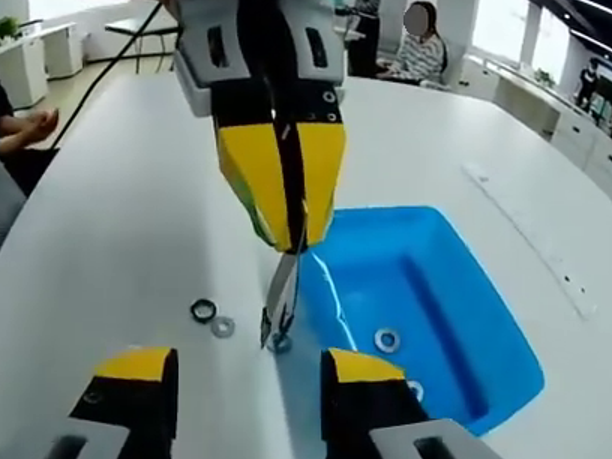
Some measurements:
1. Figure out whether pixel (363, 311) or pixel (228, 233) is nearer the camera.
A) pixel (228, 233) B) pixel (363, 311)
B)
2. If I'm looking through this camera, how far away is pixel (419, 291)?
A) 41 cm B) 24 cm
B)
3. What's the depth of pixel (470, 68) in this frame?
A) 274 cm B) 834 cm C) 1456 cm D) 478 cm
A)
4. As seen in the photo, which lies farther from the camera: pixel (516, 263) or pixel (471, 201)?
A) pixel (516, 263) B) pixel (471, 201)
B)
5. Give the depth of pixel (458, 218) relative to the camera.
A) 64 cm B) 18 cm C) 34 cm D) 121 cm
C)
